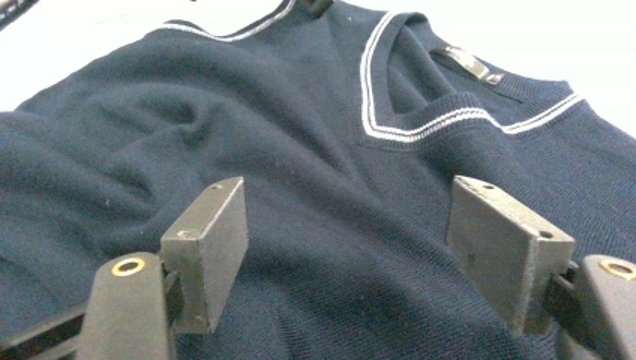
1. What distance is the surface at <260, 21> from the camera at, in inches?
12.9 in.
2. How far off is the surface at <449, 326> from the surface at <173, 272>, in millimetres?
118 mm.
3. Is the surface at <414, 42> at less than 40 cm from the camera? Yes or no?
Yes.
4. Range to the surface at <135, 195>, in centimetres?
18.0 cm.
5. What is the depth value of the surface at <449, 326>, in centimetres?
13.7 cm.
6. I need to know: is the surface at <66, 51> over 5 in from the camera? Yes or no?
Yes.
